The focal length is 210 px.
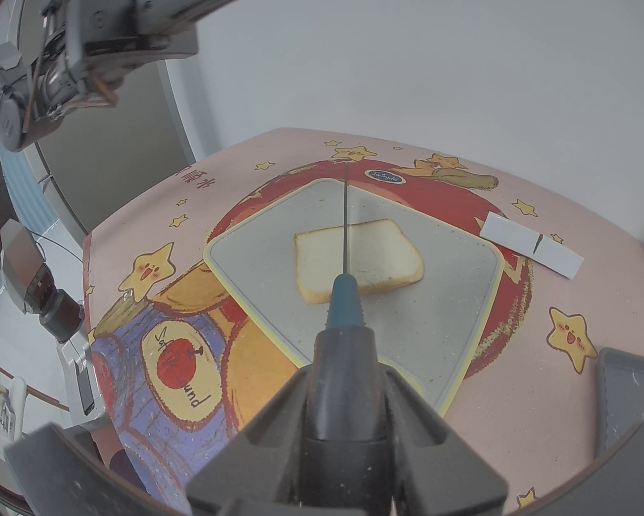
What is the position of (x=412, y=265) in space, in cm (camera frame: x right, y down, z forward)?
(7.2, 0.6, 16.1)

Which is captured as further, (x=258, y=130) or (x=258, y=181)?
(x=258, y=130)

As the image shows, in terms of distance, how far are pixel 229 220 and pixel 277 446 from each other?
0.849ft

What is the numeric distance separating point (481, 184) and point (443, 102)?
0.592ft

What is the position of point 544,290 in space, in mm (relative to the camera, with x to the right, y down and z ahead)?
(206, 32, 134)

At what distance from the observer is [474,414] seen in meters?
0.092

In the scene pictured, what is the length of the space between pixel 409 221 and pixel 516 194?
223mm

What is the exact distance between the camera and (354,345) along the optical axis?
0.068 meters

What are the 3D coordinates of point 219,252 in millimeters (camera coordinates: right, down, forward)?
(-108, -6, 218)

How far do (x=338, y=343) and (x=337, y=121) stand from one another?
548 millimetres

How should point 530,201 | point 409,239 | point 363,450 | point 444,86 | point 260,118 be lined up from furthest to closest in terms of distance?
point 260,118
point 444,86
point 530,201
point 409,239
point 363,450

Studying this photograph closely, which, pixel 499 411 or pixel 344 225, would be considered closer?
pixel 499 411

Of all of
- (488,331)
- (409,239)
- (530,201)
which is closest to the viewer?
(488,331)

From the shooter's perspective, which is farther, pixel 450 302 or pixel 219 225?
pixel 219 225

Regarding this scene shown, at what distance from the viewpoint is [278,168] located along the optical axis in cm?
36.0

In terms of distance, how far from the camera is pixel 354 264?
6.69 inches

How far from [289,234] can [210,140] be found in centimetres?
101.8

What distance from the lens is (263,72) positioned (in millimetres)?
502

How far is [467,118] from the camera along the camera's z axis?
0.965ft

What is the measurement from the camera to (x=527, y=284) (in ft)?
0.471

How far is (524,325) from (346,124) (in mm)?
526

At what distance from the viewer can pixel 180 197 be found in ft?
1.113

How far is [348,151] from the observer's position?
1.263ft
